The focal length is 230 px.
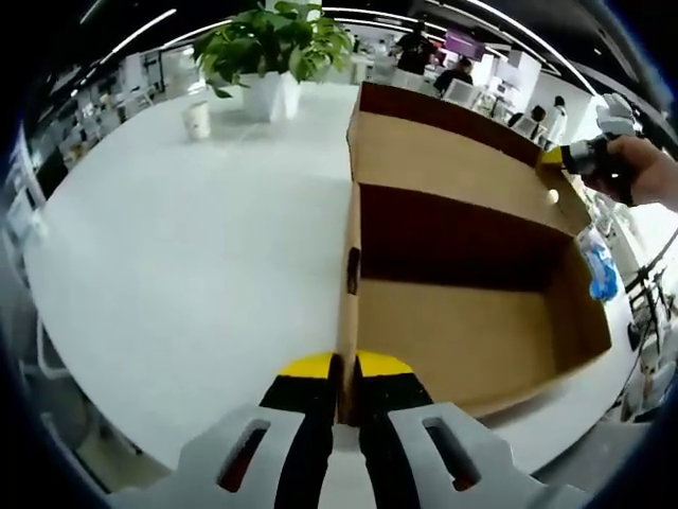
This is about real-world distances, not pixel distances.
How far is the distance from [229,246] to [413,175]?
198mm

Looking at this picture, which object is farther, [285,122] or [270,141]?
[285,122]

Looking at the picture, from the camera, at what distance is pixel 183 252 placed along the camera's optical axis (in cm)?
20.7

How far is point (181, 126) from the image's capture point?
444 mm

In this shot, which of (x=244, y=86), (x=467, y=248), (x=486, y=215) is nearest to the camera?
(x=486, y=215)

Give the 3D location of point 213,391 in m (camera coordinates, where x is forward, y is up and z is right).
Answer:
(0.133, -0.113, -0.109)

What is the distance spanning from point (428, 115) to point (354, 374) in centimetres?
27.5

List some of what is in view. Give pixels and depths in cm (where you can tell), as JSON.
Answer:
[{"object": "white pot", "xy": [272, 97], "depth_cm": 38.1}, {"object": "soft blue-and-white plastic packet", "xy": [602, 265]}, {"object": "white paper cup", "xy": [198, 118], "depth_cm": 33.7}, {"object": "open brown cardboard shoe box", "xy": [466, 319], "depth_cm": 18.8}, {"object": "round white table", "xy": [181, 265], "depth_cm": 19.7}]

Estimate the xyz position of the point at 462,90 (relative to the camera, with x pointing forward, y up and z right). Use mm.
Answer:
(1764, 1808, 1285)

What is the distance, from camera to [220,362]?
149 millimetres

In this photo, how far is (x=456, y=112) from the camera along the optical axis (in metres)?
0.214

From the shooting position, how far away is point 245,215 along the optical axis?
0.250m

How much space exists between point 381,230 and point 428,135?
0.446ft

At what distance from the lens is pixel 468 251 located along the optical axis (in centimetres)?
19.9

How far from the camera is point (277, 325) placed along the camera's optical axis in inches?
7.01

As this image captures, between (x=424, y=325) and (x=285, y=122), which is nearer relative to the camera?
(x=424, y=325)

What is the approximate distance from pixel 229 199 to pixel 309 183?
11.3 centimetres

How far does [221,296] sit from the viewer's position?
0.185 metres
